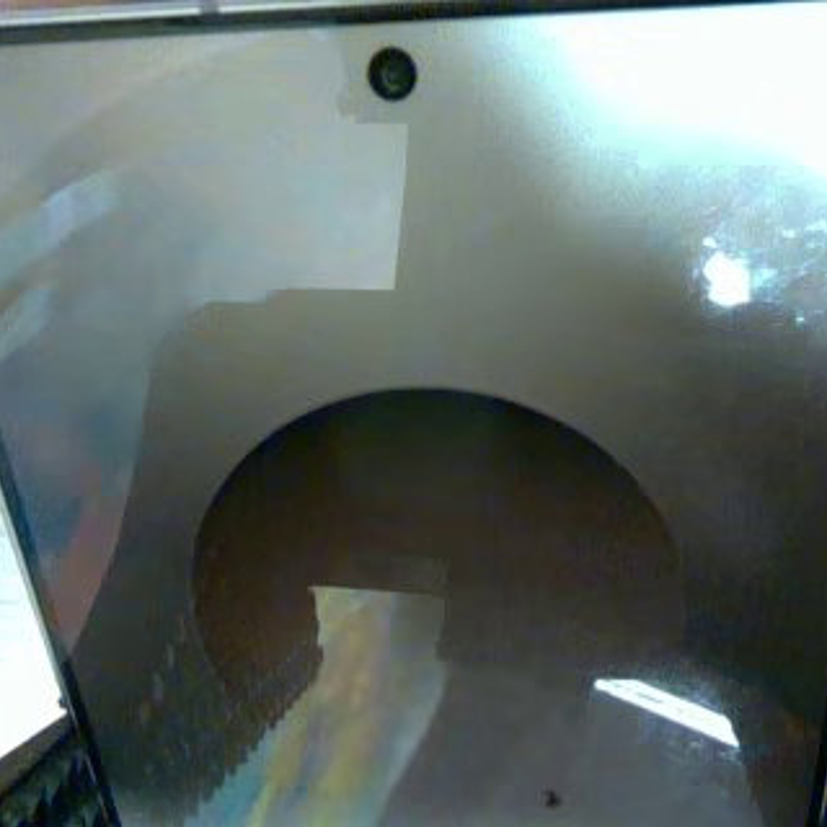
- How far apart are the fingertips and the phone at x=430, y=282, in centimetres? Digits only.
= 5.6
